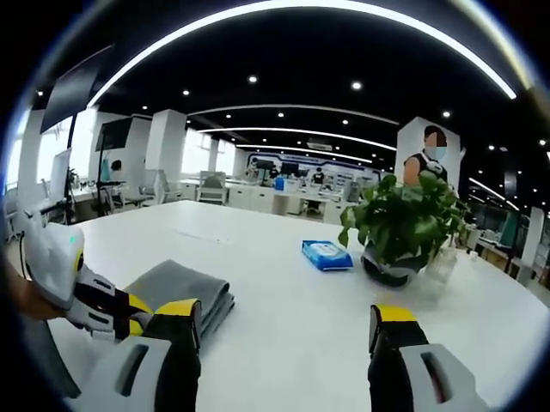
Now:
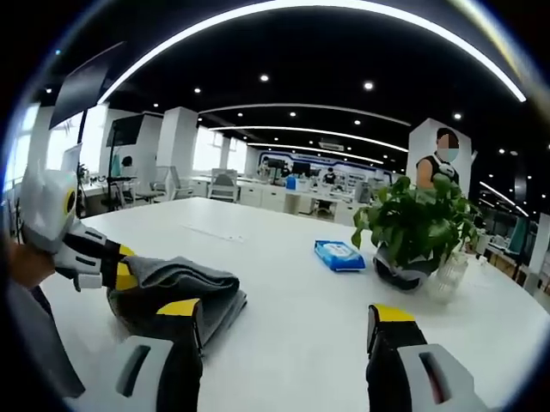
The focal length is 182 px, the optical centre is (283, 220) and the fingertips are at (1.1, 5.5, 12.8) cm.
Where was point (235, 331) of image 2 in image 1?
[224, 332]
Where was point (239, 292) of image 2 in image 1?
[227, 294]
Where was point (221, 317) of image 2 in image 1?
[209, 318]
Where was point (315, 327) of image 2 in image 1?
[304, 326]
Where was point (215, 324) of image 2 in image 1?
[204, 325]
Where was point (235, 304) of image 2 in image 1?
[223, 305]
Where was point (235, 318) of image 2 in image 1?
[223, 319]
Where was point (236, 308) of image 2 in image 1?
[224, 310]
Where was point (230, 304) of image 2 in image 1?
[218, 305]
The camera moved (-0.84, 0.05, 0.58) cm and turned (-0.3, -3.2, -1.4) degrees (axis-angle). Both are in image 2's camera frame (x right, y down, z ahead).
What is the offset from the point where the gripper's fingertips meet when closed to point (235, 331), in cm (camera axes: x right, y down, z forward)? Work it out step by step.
In image 1: (224, 332)
Lens distortion: too large to triangulate
Depth by eye ≈ 22.9 cm
Right of the camera ≈ -7.2 cm
Down from the camera ≈ 16.6 cm
Offset = (right, down, depth) - fingertips = (-7.2, 16.6, 22.9) - (1.1, 5.5, 12.8) = (-8.3, 11.1, 10.1) cm
Between the fingers? no
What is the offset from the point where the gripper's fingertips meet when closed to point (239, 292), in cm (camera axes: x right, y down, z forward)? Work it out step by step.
In image 1: (227, 294)
Lens distortion: small
Without the rotation = (227, 294) rotated by (0.3, 3.2, 1.4) degrees = (236, 291)
Parallax in x = 236 - 239 = -3 px, too small to triangulate
Depth by eye ≈ 29.9 cm
Right of the camera ≈ -7.8 cm
Down from the camera ≈ 12.7 cm
Offset = (right, down, depth) - fingertips = (-7.8, 12.7, 29.9) - (1.1, 5.5, 12.8) = (-8.9, 7.2, 17.1) cm
Between the fingers? no
